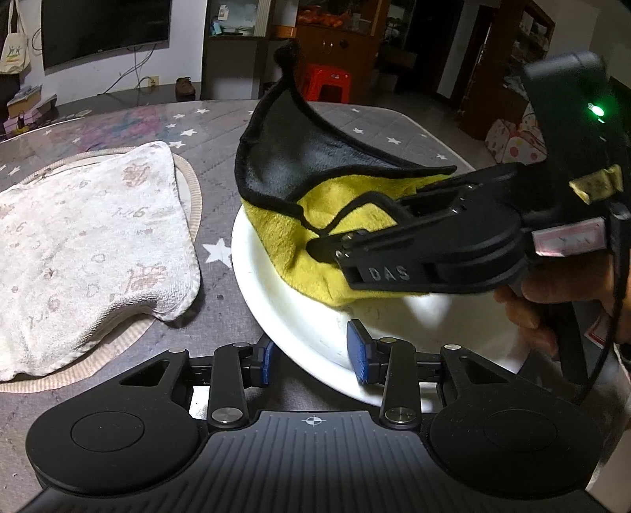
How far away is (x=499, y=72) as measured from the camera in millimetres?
2525

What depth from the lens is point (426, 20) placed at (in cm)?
331.6

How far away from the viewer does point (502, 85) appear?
8.619ft

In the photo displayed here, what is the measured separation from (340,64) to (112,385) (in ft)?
8.228

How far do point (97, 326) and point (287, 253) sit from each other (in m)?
0.132

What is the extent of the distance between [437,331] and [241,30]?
197.3 cm

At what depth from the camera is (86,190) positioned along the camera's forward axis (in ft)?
0.797

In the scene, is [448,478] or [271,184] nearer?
[448,478]

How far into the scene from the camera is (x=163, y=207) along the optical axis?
0.239 meters

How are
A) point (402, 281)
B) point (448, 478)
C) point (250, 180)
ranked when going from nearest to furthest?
point (448, 478) < point (402, 281) < point (250, 180)

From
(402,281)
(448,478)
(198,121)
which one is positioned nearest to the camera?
(448,478)

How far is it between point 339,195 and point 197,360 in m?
0.160

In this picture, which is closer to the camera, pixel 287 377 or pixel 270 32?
pixel 287 377

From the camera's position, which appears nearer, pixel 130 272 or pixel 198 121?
pixel 130 272

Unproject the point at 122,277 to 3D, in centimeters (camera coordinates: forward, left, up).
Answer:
(18.2, 14.0, -1.3)

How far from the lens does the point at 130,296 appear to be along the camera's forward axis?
0.150 m

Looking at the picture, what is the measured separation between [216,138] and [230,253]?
8.38 inches

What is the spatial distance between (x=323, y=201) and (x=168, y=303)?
5.17 inches

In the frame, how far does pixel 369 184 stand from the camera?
21.5 centimetres

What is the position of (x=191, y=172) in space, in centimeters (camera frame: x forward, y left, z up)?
(28.5, 13.0, 9.3)

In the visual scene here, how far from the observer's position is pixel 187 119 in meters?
0.387

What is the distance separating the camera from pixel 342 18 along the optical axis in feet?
5.845

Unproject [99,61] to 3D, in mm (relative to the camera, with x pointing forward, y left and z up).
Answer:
(1332, 1557, 1439)
